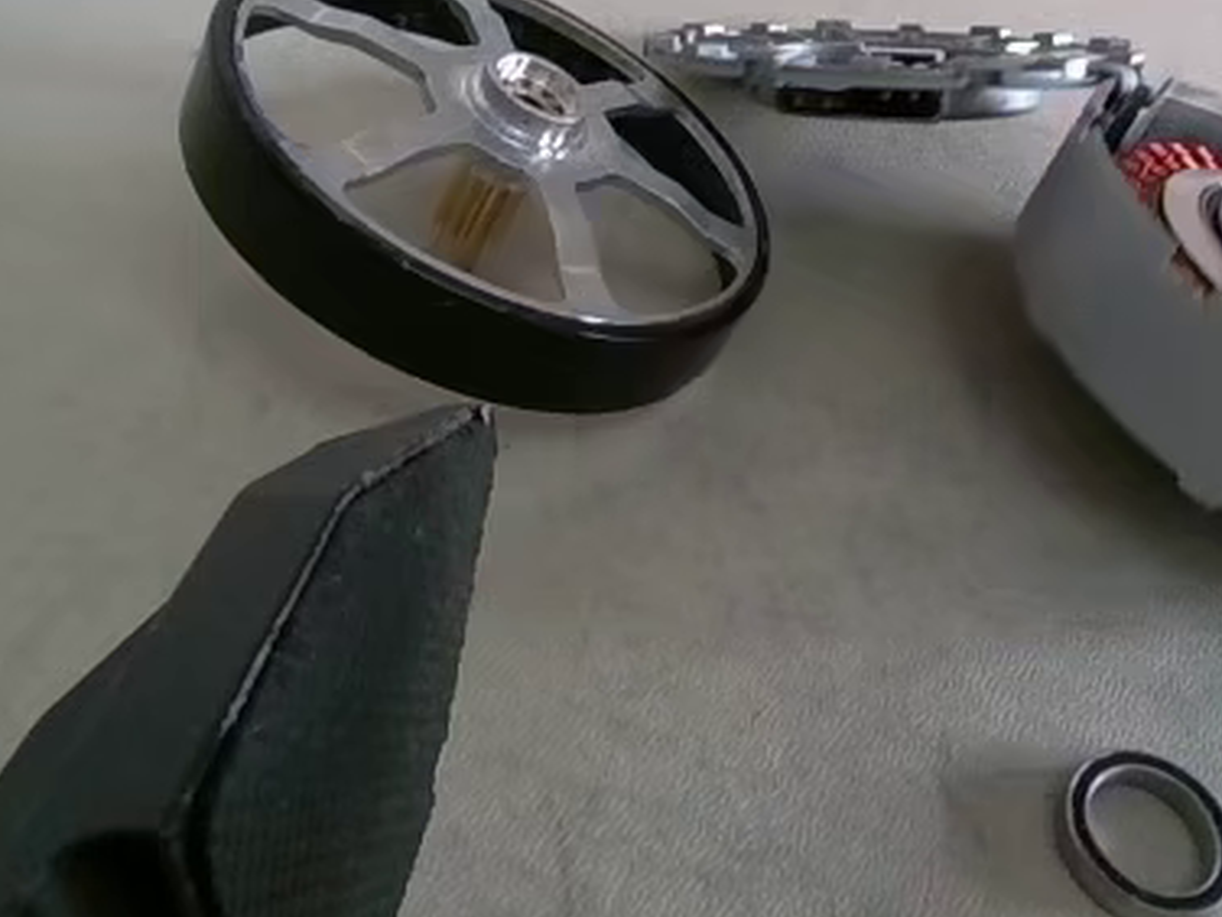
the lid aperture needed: 18 millimeters
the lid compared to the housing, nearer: The housing
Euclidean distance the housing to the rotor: 104 millimeters
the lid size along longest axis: 86 millimeters
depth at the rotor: 187 millimeters
